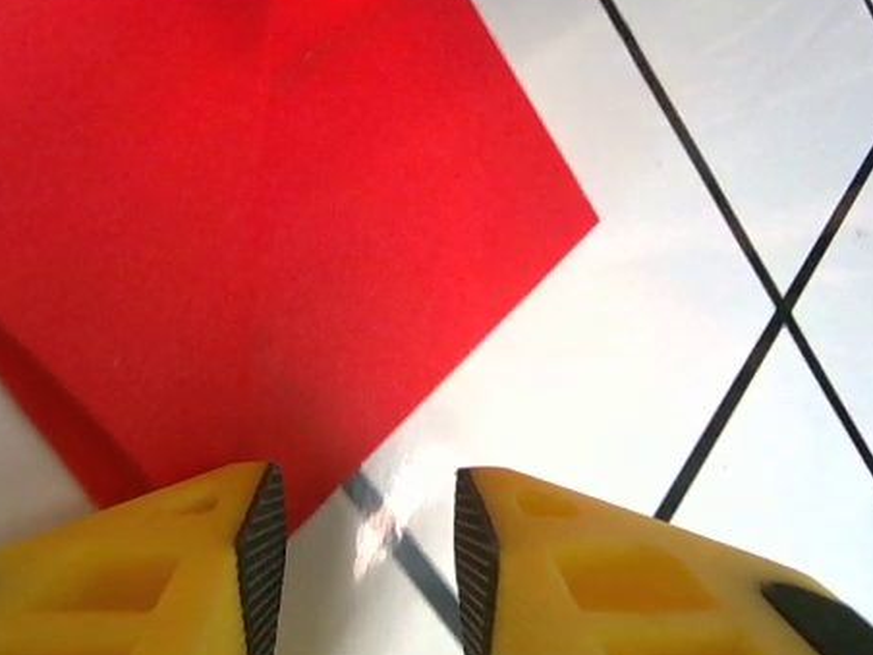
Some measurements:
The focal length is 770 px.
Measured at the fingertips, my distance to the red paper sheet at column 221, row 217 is 0.04 m.
